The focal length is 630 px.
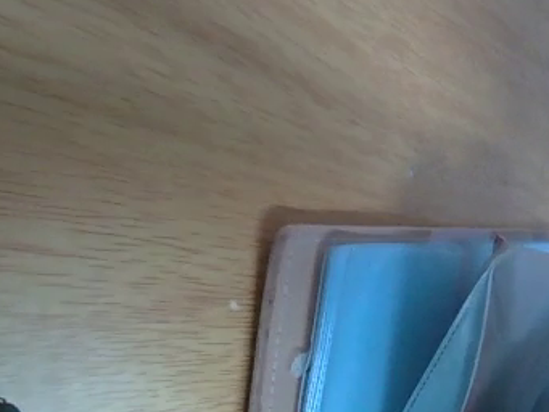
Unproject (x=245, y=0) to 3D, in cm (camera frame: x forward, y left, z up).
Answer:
(13.1, 0.6, 4.2)

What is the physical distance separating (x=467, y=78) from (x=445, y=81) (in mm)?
12

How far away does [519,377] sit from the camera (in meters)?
0.172

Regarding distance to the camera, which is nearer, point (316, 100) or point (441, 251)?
point (316, 100)

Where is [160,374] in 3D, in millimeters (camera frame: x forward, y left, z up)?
(130, 23, -34)

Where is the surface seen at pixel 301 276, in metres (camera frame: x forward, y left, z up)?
(0.148, -0.007, -0.017)

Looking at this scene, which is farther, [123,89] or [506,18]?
[506,18]

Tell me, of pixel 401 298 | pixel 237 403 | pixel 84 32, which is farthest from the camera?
pixel 401 298

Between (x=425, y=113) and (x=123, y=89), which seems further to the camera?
(x=425, y=113)

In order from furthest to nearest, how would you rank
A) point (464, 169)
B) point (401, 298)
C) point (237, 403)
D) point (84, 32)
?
point (464, 169)
point (401, 298)
point (237, 403)
point (84, 32)

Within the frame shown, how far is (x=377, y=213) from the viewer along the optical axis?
0.557 feet

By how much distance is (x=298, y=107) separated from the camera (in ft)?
0.476

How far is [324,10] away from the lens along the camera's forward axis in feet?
0.479

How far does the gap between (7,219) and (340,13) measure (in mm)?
88

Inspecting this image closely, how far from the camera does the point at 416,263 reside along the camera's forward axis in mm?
169

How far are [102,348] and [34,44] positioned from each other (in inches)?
2.19

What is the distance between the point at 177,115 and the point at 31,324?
47mm

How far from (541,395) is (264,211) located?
3.91 inches

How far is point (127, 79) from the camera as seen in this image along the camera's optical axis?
0.116 m

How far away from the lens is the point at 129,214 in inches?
4.73

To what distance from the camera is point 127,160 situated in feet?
0.388

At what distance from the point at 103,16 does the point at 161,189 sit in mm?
33

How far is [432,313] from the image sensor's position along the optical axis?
17.6 cm
